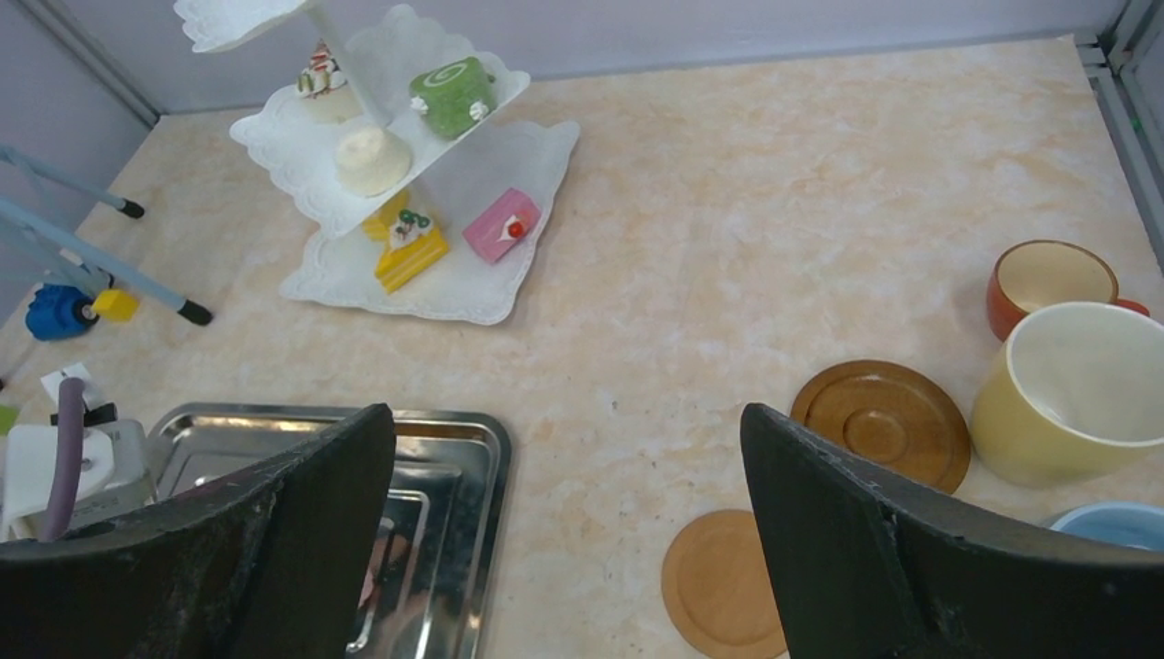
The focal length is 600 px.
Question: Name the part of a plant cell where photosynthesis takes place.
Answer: Photosynthesis takes place in the chloroplasts.

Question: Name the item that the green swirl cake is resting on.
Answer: A white tiered stand

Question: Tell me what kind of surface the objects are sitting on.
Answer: A beige, marble-patterned tabletop

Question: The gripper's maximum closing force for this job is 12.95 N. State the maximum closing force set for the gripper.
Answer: The maximum closing force is 12.95 N.

Question: Please work out how wide the green swirl pastry at x=450, y=94 is. Round it. Reply in plain English.
Answer: That'd be about 0.06 metres.

Question: Please tell me the depth of the yellow mug at x=1091, y=391 as seen from the camera. Round it. Reply in plain English.
Answer: Roughly 0.35 metres from the viewpoint.

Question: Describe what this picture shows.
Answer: A gripper's two dark fingers reach over a table with a white tiered stand of small cakes, a metal tray, round brown coasters and several cups.

Question: Would you say the cream pastry at x=371, y=158 is wider than 0.12 metres? Write 1 for yes and 0 for no.
Answer: 0

